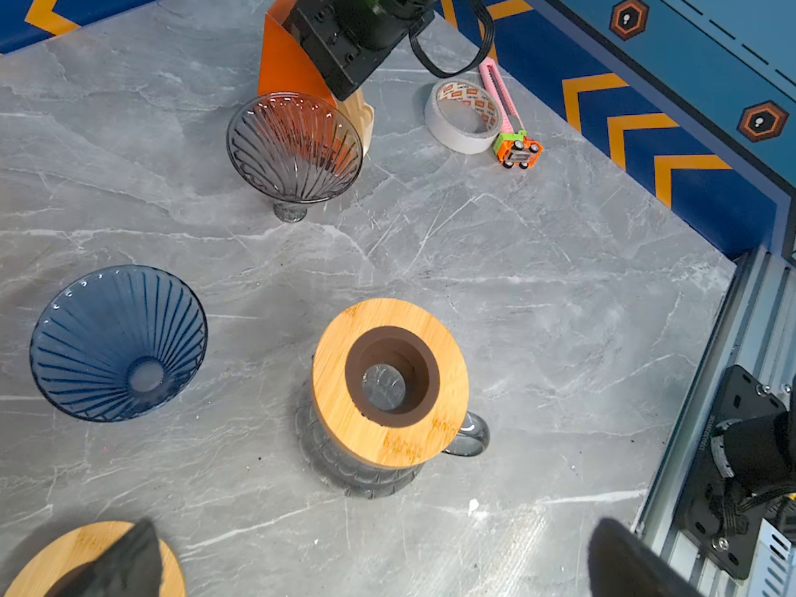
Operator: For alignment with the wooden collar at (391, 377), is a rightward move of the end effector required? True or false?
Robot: true
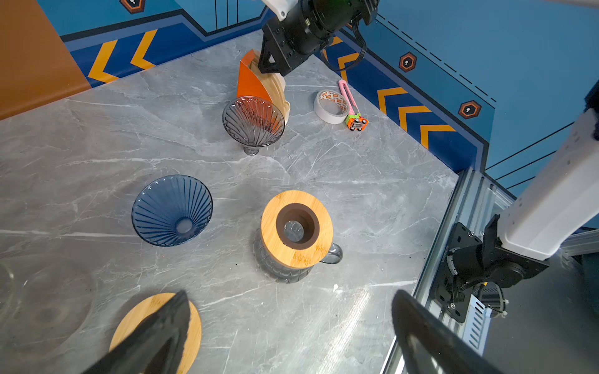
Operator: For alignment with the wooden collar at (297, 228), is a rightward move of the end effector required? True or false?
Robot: true
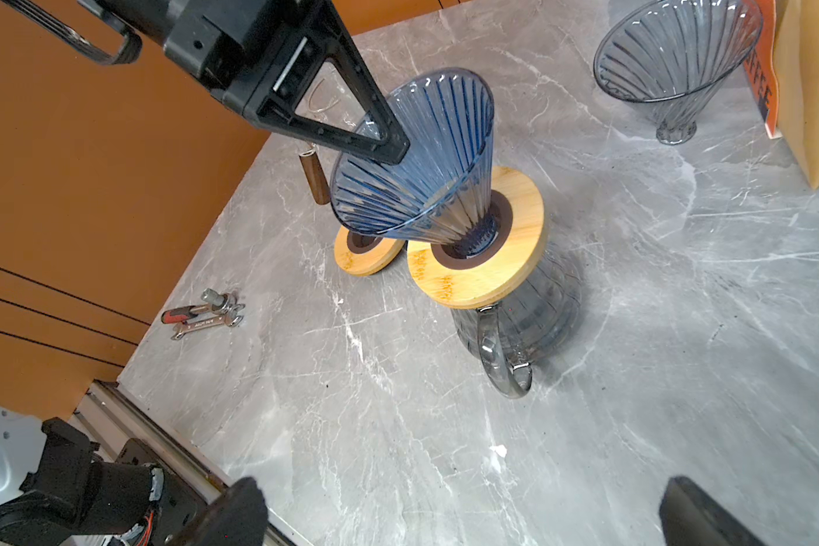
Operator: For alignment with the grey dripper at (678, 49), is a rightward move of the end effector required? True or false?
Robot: true
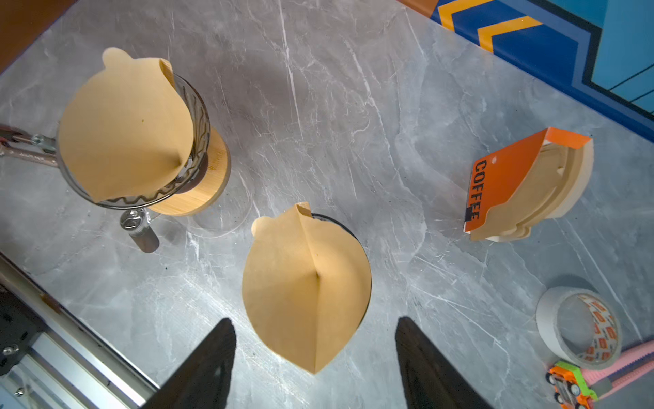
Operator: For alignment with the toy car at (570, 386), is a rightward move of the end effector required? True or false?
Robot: true
